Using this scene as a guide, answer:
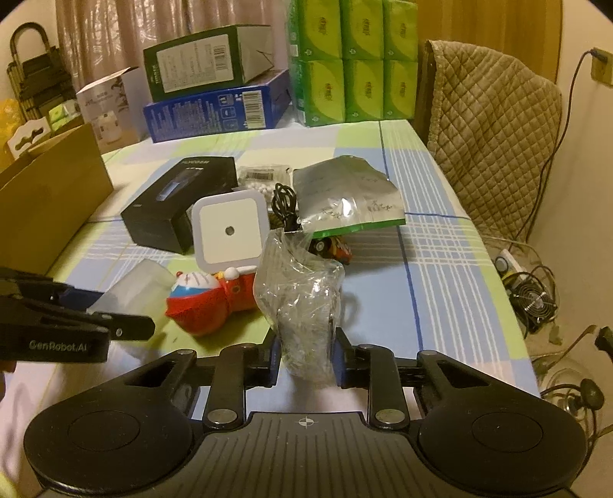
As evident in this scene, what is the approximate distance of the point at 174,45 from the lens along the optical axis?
0.370 m

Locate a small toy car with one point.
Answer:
(337, 247)

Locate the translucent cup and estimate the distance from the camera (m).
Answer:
[134, 287], 0.197 m

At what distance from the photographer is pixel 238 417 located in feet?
0.188

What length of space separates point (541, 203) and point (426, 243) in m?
0.696

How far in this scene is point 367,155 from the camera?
0.398 metres

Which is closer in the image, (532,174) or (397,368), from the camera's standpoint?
(397,368)

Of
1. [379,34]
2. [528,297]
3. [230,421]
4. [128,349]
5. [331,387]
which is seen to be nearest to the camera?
[230,421]

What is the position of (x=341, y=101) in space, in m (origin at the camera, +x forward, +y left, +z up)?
(0.472, -0.067, 0.306)

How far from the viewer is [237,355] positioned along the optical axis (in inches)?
3.46

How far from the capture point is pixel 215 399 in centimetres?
6.3

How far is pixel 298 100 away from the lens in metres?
0.476

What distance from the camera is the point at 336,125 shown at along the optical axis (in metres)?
0.496

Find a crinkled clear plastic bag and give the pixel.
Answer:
(302, 298)

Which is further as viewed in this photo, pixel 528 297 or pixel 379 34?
pixel 528 297

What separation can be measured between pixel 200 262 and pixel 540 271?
0.850 m

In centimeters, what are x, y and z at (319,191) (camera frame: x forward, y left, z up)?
(23.2, -1.1, 6.1)

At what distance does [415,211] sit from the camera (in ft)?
0.969

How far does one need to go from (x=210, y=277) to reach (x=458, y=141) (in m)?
0.633
